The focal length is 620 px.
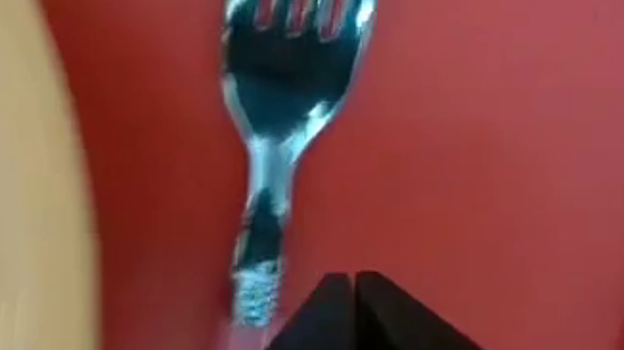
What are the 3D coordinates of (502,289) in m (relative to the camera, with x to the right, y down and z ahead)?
(0.041, 0.025, 0.133)

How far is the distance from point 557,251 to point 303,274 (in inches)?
2.12

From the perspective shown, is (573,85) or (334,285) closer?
(334,285)

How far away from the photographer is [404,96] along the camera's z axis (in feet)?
0.408

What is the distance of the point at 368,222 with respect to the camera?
12.7 centimetres

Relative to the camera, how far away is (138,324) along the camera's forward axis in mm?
129

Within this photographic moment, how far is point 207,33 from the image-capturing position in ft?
0.388

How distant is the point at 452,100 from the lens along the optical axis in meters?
0.125

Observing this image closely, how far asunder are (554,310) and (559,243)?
1.5 centimetres

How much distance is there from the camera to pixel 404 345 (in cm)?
7.5

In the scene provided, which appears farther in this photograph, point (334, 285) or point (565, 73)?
point (565, 73)

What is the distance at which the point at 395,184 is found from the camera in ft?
0.416

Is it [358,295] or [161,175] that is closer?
[358,295]

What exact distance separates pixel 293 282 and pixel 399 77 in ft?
0.154

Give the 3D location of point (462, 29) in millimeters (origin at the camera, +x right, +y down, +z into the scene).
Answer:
(29, -28, 123)

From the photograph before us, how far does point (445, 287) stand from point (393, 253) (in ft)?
0.047

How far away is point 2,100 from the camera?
0.370ft

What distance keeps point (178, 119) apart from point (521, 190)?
71 millimetres

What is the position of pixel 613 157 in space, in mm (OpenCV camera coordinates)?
(61, -3, 126)

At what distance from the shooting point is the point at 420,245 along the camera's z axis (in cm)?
13.0
